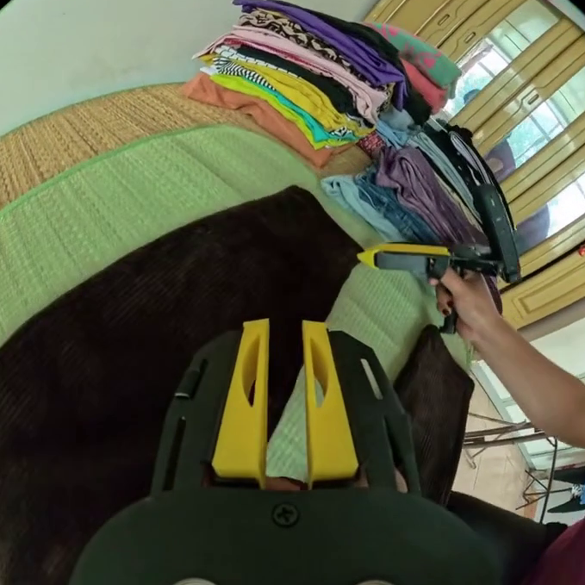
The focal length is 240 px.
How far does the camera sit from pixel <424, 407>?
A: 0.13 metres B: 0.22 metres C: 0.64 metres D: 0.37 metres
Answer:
D
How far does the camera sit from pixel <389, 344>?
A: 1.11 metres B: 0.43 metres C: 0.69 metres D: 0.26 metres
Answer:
B
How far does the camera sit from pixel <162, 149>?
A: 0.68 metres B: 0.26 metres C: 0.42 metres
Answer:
C
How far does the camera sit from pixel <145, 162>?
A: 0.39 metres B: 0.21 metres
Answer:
A
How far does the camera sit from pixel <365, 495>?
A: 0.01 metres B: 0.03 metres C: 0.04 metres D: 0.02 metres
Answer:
C
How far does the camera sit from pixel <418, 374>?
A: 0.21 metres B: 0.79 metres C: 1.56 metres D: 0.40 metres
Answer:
D
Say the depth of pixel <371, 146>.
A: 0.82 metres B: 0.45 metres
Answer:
A
